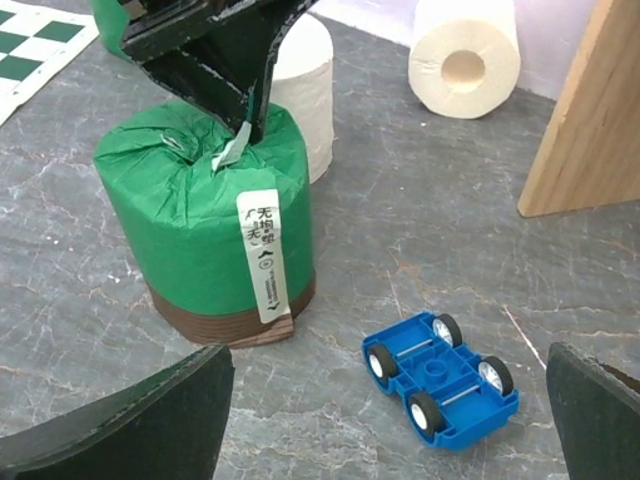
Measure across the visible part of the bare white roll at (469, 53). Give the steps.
Actual span ~ 9.7 cm
Opposite edges: (410, 53), (519, 53)
Span in the image = 519 - 410 = 109 px
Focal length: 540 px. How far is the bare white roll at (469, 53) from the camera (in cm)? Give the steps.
Depth = focal length * actual span / span in the image = 540 * 9.7 / 109 = 48.1 cm
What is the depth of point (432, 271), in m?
0.407
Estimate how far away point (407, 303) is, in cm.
38.6
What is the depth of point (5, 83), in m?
0.488
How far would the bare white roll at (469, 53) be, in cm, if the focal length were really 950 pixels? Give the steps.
Depth = focal length * actual span / span in the image = 950 * 9.7 / 109 = 84.5 cm
